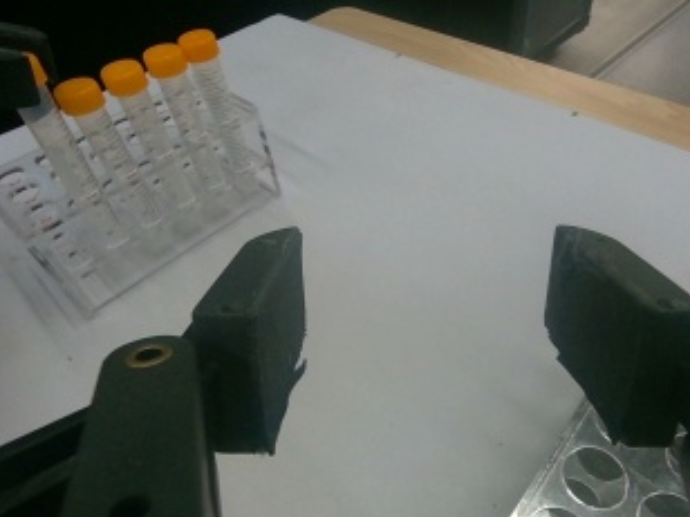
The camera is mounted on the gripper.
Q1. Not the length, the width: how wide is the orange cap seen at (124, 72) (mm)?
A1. 19

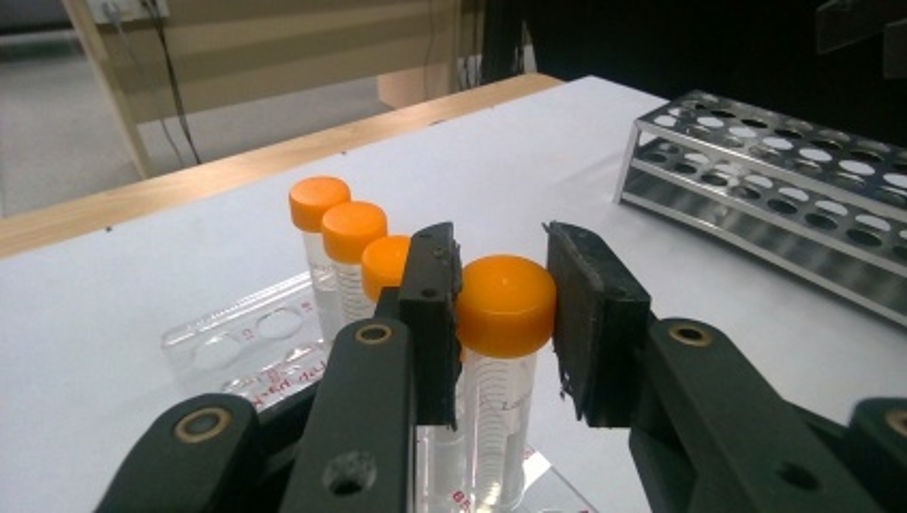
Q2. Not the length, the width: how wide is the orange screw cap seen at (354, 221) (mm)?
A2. 20

